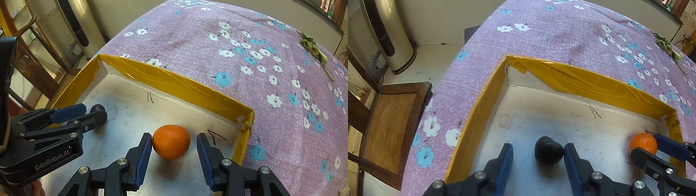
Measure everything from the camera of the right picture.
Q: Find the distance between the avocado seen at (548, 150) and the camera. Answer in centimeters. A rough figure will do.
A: 12 cm from the camera.
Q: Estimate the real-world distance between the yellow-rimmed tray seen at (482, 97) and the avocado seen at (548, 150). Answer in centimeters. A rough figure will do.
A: They're about 7 cm apart.
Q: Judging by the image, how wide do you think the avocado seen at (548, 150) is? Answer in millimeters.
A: The avocado seen at (548, 150): about 25 mm.
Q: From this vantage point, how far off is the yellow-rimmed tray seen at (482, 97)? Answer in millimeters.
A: I'd say 111 mm.
